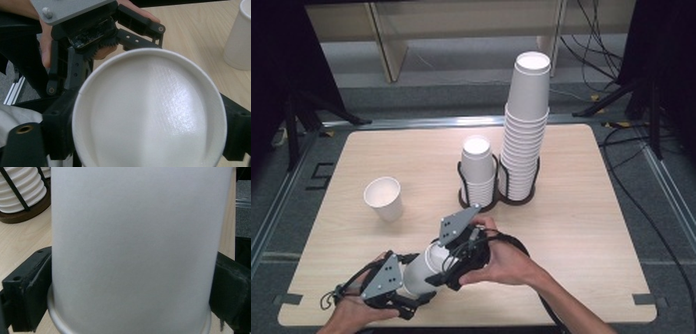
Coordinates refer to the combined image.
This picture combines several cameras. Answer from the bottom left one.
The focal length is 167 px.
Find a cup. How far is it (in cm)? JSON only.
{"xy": [139, 233], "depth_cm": 5.3}
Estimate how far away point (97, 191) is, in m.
0.051
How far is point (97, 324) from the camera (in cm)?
6.4
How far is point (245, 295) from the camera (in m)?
0.063
